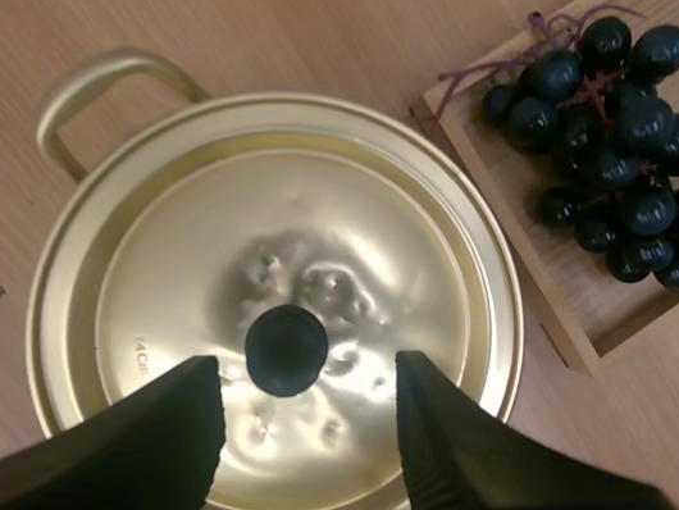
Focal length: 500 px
Q: For this photo, is the grapes located at (628, 136) or the spot at pixel (451, 31) closer to the camera?
A: The grapes located at (628, 136).
Q: Compare the depth of the spot at pixel (39, 46) and the spot at pixel (139, 164); which is closer to the camera?
A: The spot at pixel (139, 164).
Q: Which is the far one, the lid located at (205, 238) or the spot at pixel (291, 354)?
A: The lid located at (205, 238).
Q: The spot at pixel (22, 314) — depth?
A: 24.0 cm.
Q: Would the spot at pixel (287, 409) be farther from the viewpoint than the spot at pixel (646, 296)?
A: No.
